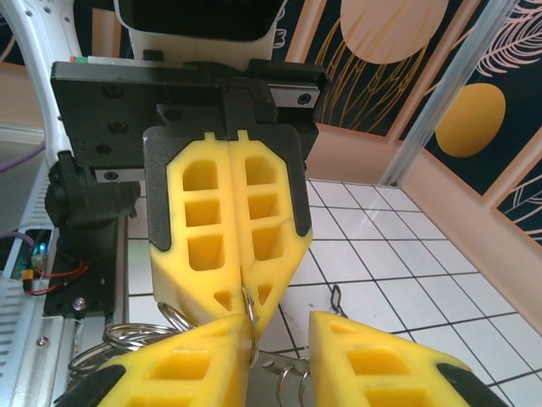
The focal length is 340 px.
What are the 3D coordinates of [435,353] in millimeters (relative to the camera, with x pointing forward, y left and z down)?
(67, -33, 30)

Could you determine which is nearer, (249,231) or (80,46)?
(249,231)

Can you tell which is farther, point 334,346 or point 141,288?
point 141,288

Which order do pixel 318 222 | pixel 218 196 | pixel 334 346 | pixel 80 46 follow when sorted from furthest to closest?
pixel 318 222 > pixel 80 46 > pixel 218 196 > pixel 334 346

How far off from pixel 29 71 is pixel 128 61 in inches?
13.22

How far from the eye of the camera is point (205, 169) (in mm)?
106

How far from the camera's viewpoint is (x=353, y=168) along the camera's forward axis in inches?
36.37

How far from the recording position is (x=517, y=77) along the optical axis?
0.707m

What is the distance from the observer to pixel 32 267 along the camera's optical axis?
0.389 meters

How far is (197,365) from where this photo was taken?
72 millimetres

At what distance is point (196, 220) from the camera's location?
10.4 cm

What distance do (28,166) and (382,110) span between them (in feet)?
2.481

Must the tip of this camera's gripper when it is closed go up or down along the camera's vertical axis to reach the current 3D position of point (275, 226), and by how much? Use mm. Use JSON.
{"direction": "up", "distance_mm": 28}

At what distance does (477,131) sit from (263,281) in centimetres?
86.1

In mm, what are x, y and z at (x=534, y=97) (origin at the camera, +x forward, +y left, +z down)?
(677, -539, -223)

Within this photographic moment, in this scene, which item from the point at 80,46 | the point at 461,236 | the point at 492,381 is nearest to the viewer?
the point at 492,381

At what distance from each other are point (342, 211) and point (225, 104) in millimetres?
647

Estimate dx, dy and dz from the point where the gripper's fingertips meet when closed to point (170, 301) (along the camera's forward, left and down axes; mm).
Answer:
(10, 33, -5)

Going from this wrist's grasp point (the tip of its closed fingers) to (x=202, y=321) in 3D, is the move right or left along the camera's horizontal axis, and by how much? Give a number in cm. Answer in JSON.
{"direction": "left", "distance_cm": 2.2}

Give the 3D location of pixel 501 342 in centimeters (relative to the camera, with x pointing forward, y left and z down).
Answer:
(56.3, -39.3, 23.0)

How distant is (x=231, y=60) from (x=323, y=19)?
0.621 m

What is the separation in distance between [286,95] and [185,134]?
52mm

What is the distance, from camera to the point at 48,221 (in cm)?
45.8

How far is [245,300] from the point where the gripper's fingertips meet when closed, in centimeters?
1.3

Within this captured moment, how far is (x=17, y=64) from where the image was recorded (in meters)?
0.539

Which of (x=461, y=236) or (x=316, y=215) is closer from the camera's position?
(x=316, y=215)

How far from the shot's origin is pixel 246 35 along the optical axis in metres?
0.115
